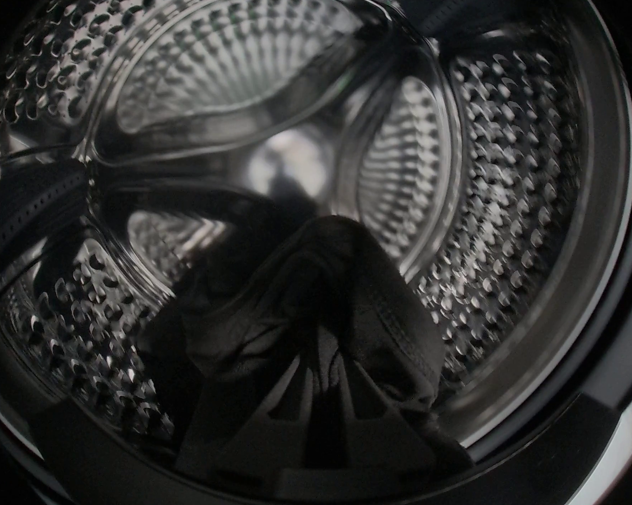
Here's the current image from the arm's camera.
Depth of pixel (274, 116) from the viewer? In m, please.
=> 0.14
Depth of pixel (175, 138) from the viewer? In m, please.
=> 0.13
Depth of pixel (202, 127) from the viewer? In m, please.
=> 0.13
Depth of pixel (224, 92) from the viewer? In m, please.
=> 0.12
